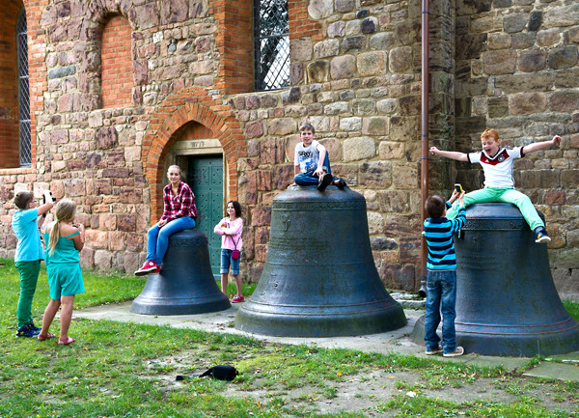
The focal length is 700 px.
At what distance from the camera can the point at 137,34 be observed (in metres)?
12.8

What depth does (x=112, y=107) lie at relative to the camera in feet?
43.7

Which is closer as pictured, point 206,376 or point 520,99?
point 206,376

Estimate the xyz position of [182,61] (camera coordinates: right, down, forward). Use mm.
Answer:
(-1842, -2550, 12102)

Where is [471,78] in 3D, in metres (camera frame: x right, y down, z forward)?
(2.54, -1.82, 9.77)

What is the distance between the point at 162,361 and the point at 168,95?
701 cm

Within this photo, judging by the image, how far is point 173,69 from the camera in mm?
12219

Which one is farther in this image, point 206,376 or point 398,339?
point 398,339

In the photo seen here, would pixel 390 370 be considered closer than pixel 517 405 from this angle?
No

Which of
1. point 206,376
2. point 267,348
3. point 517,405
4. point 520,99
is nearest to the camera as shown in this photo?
point 517,405

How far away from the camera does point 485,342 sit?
6062 millimetres

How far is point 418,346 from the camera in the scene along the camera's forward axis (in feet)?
21.4

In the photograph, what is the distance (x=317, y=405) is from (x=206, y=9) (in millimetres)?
8566

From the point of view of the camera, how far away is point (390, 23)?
9805mm

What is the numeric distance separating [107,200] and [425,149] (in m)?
6.61

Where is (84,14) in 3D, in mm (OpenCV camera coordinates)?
(-3986, -3770, 13617)

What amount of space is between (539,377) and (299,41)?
22.5 ft

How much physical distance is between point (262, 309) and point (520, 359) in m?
2.62

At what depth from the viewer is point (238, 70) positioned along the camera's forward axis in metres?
11.7

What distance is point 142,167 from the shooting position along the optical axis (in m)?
12.7

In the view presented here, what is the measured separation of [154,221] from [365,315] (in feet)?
20.7

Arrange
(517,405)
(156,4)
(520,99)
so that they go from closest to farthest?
1. (517,405)
2. (520,99)
3. (156,4)

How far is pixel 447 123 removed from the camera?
966 cm
